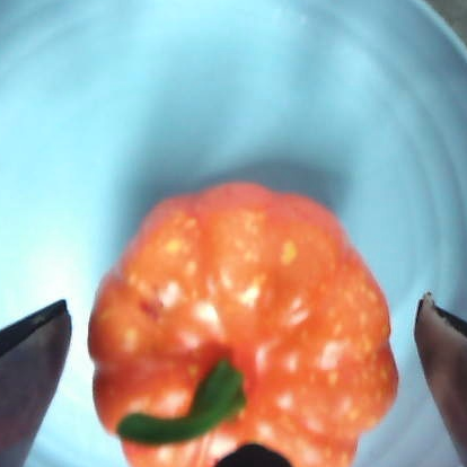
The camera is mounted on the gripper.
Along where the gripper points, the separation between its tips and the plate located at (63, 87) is 5 centimetres.
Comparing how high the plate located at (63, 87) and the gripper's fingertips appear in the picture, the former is higher.
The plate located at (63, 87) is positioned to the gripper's left.
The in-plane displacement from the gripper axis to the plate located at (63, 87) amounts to 6 centimetres to the left and 5 centimetres up.
